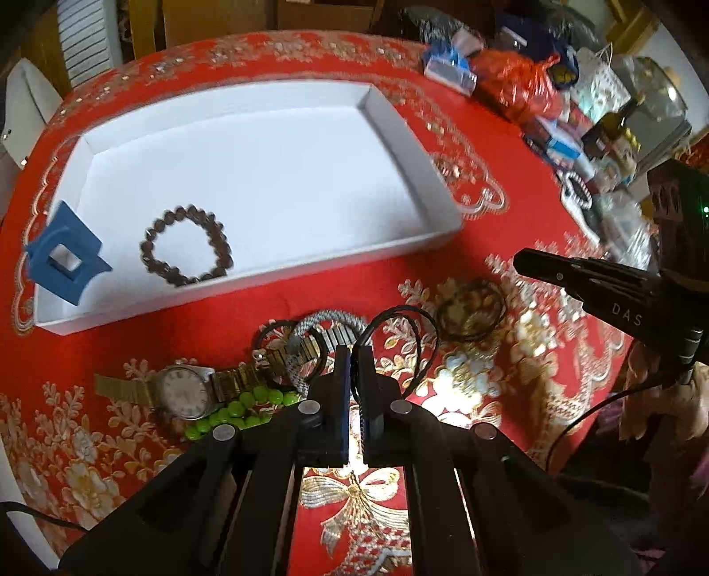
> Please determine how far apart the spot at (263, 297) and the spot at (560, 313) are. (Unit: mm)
Estimated: 312mm.
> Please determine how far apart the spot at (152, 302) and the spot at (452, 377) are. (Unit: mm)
Estimated: 212mm.
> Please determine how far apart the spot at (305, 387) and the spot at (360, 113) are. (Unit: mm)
Estimated: 291mm.
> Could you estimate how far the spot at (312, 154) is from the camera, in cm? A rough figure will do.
I'd say 23cm.
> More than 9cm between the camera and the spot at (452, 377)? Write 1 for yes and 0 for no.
1
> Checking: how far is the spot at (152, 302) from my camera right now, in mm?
It's about 133mm away.
